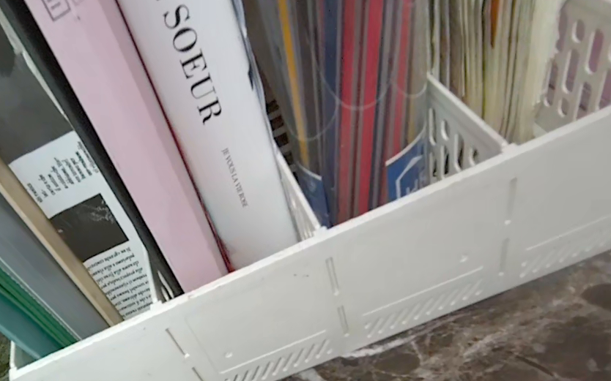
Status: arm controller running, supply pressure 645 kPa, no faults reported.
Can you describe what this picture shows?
A white plastic organizer with dividers holds upright books, folders and papers on a dark, marbled surface.

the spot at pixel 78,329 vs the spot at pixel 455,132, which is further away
The spot at pixel 455,132 lies farther out.

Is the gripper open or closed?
Can't tell; no gripper is visible

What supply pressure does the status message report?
645 kPa

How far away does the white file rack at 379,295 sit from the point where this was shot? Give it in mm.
261 mm from the camera.

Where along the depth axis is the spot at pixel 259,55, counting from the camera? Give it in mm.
Close to 251 mm.

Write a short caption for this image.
Books and papers in a white organizer

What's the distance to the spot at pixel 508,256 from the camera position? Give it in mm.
The spot at pixel 508,256 sits about 278 mm away.

